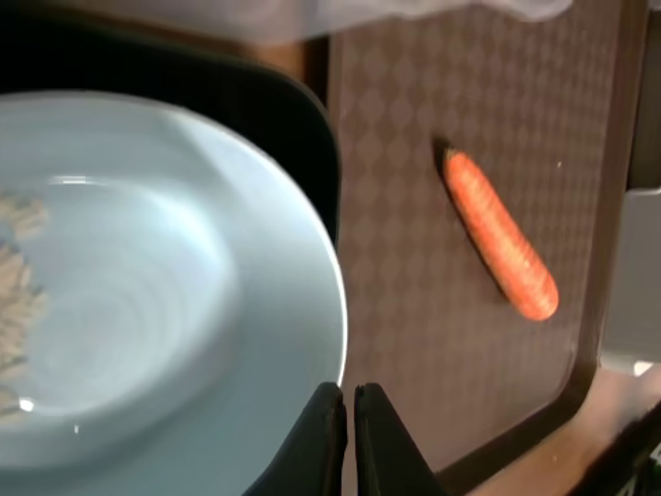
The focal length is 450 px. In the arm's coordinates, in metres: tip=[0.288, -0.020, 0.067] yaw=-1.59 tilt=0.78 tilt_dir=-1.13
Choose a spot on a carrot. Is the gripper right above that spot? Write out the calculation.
Carrot: at (517, 266)
Going straight down, the gripper lands at: (212, 330)
Gap right in the picture ≈ 0.167 m
Gap up in the picture ≈ 0.005 m
Picture right, in the arm's axes = (cos(yaw), sin(yaw)) = (cos(-1.59), sin(-1.59)) = (-0.019, -1.000)
Picture up, in the arm's axes = (-sin(yaw), cos(yaw)) = (1.000, -0.019)
Move = gap right × picture right + gap up × picture up = 0.167 × (-0.019, -1.000) + 0.005 × (1.000, -0.019) = (0.002, -0.167) m
New position = tip + move = (0.288, -0.020) + (0.002, -0.167) = (0.290, -0.187) m
Distance to move = √(0.002² + (-0.167)²) = 0.167 m
Lined up (within 0.02 m)? 0.167 ≥ 0.02, so no
